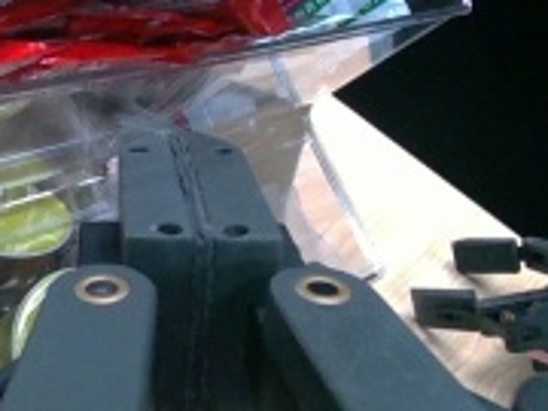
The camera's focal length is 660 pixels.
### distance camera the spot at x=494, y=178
About 52.8in

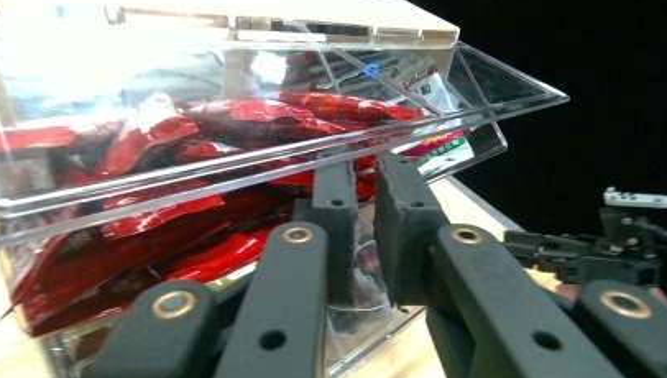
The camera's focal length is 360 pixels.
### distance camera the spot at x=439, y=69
About 9.6in

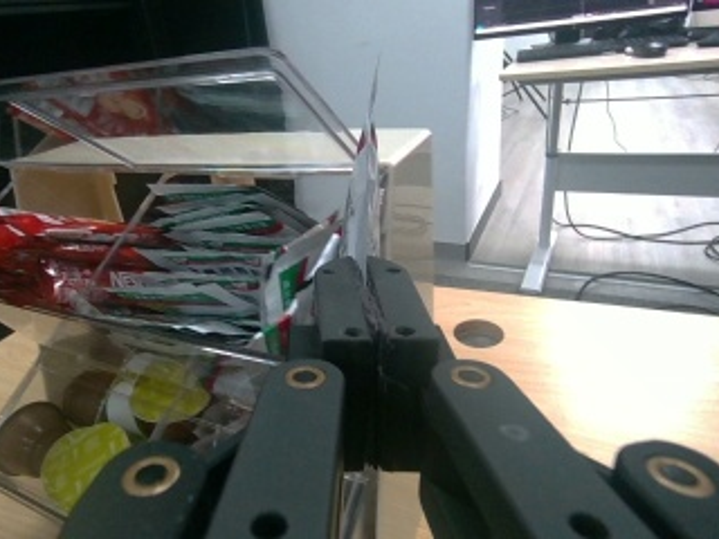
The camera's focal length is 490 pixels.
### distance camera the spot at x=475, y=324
About 21.0in

